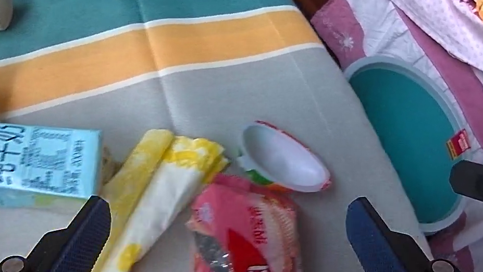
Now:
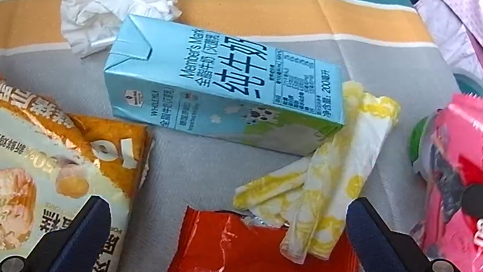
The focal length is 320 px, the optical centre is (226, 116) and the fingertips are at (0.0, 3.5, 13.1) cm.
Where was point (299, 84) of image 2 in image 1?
[49, 162]
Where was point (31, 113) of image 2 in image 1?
out of view
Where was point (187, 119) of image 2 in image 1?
out of view
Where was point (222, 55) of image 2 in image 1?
out of view
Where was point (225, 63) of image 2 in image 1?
out of view
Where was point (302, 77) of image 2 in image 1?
[54, 154]
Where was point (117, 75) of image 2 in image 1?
out of view
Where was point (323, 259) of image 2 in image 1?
out of view
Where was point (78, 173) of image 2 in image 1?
out of view
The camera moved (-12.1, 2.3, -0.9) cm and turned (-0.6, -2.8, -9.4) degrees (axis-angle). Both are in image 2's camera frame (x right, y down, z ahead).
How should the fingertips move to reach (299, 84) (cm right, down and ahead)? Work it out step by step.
In image 1: (49, 162)
Lens distortion: too large to triangulate
Depth: about 15.6 cm
Right of the camera = (x - centre x) * depth / focal length = (299 - 226) * 15.6 / 320 = 3.6 cm
Down from the camera = (y - centre y) * depth / focal length = (84 - 116) * 15.6 / 320 = -1.6 cm
From the fingertips = (right, down, depth) - fingertips = (3.6, -1.6, 15.6) - (0.0, 3.5, 13.1) = (3.6, -5.1, 2.5) cm
Would closing now pinch that exact spot? no
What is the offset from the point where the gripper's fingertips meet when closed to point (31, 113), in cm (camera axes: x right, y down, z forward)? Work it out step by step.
In image 1: out of view, so can't triangulate
Depth: about 12.9 cm
Right of the camera: about -9.0 cm
Down from the camera: about -0.1 cm
From the fingertips = (right, down, depth) - fingertips = (-9.0, -0.1, 12.9) - (0.0, 3.5, 13.1) = (-9.0, -3.6, -0.2) cm
Would closing now pinch that exact spot? no
